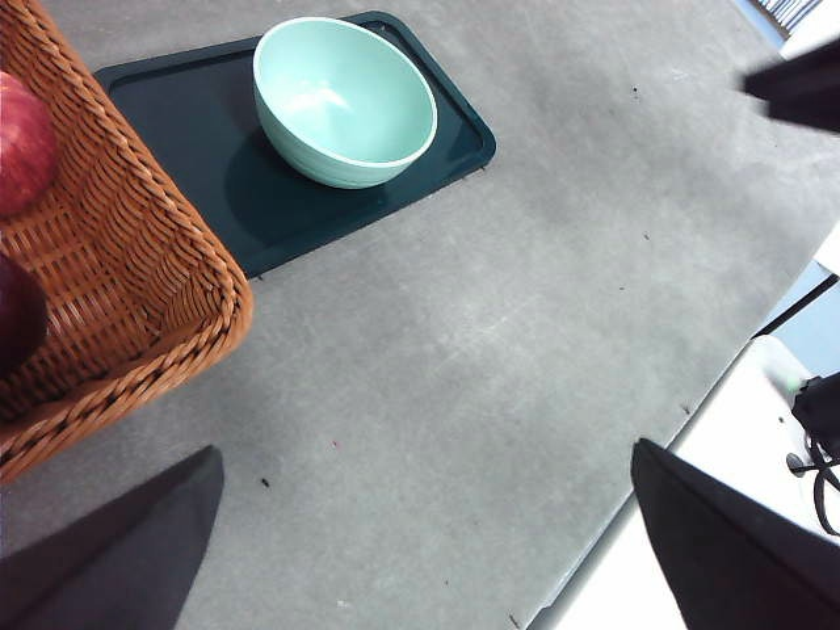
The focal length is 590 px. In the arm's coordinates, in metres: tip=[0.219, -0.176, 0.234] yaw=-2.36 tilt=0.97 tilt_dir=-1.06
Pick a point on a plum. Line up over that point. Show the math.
Plum: pixel (17, 316)
Going straight down, the gripper lands at: (278, 596)
Gap right in the picture: about -0.128 m
Gap up in the picture: about 0.092 m
Picture right, in the arm's axes = (cos(yaw), sin(yaw)) = (cos(-2.36), sin(-2.36)) = (-0.710, -0.704)
Picture up, in the arm's axes = (-sin(yaw), cos(yaw)) = (0.704, -0.710)
Move = gap right * picture right + gap up * picture up = -0.128 * (-0.710, -0.704) + 0.092 * (0.704, -0.710) = (0.156, 0.025) m
Target = tip + move = (0.219, -0.176) + (0.156, 0.025) = (0.375, -0.151) m
Length of the move = sqrt(0.156^2 + 0.025^2) = 0.158 m
Lined up before the move (within 0.02 m)? 0.158 >= 0.02, so no
